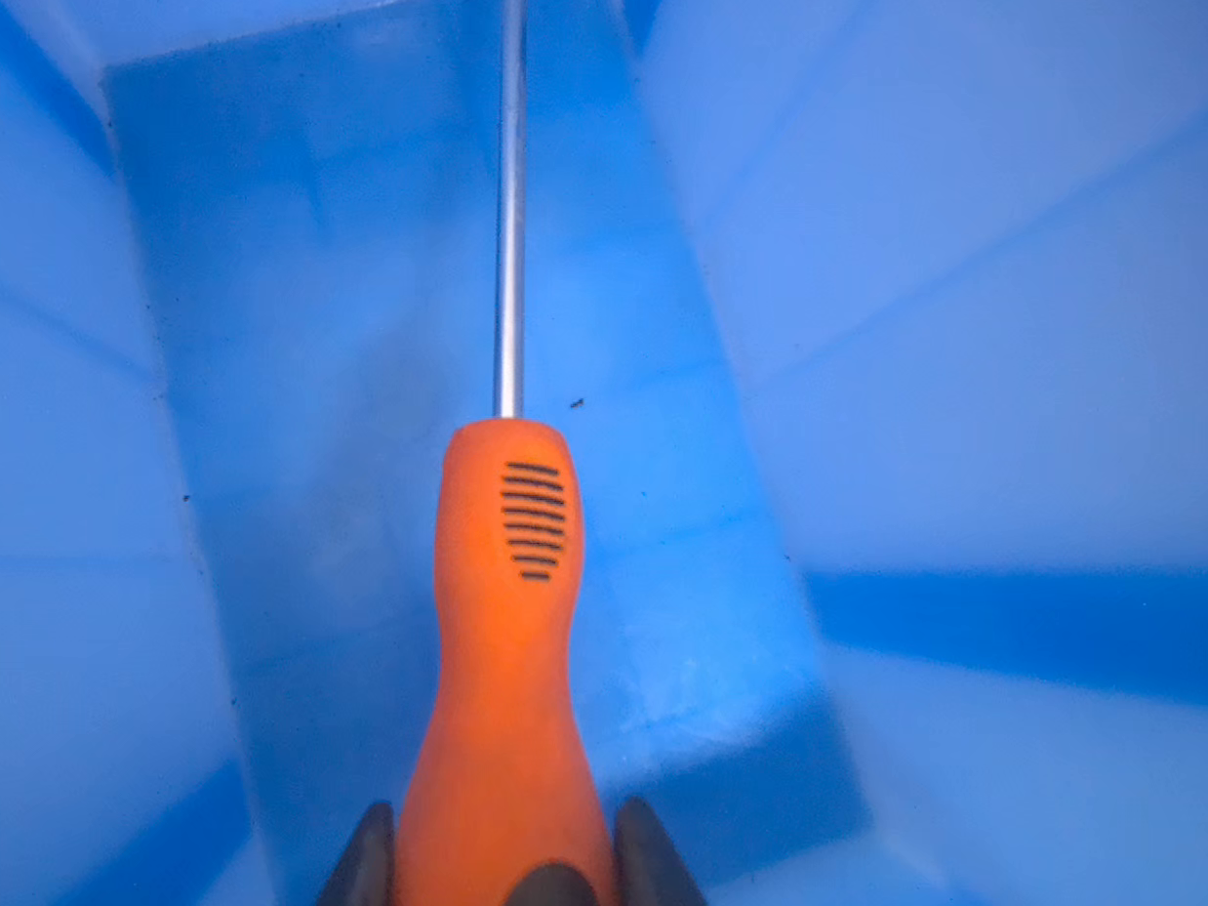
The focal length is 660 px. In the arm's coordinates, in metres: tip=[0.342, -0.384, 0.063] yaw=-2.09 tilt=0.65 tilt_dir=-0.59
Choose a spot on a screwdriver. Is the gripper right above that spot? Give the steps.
Screwdriver: pixel (503, 632)
Going straight down, the gripper lands at: (506, 832)
Gap right in the picture ≈ -0.001 m
Gap up in the picture ≈ 0.027 m
Picture right, in the arm's axes = (cos(yaw), sin(yaw)) = (cos(-2.09), sin(-2.09)) = (-0.496, -0.868)
Picture up, in the arm's axes = (-sin(yaw), cos(yaw)) = (0.868, -0.496)
Move = gap right × picture right + gap up × picture up = -0.001 × (-0.496, -0.868) + 0.027 × (0.868, -0.496) = (0.024, -0.013) m
Goal = tip + move = (0.342, -0.384) + (0.024, -0.013) = (0.366, -0.397) m
Length of the move = √(0.024² + (-0.013)²) = 0.027 m
Lined up (within 0.02 m)? 0.027 ≥ 0.02, so no
